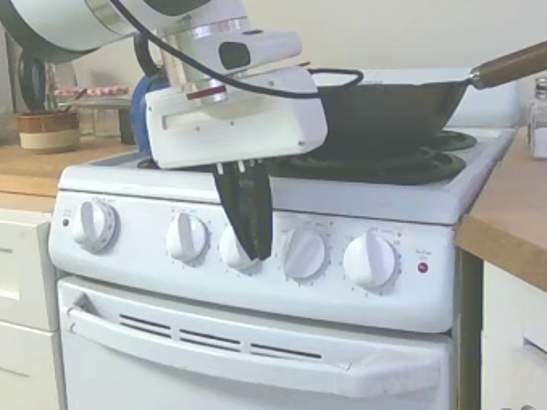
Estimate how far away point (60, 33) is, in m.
0.509
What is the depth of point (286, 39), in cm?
55.0
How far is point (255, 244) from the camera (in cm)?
60.0
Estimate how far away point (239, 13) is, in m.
0.572
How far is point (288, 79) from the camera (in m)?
0.530
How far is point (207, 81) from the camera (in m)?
0.569
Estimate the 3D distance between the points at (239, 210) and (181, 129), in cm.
9.6
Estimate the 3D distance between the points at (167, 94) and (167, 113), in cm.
2.1
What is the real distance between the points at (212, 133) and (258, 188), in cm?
6.7
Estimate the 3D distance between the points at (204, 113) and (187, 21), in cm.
9.3
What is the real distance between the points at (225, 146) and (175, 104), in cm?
7.0
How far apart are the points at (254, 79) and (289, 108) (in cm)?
4.0
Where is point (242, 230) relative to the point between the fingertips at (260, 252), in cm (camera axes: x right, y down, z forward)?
-1.7, -2.3, -0.8
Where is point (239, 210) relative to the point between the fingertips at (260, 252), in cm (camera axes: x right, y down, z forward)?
-2.0, -4.2, -1.0
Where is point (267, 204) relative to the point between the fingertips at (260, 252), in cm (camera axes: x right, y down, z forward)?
0.6, -4.8, -1.1
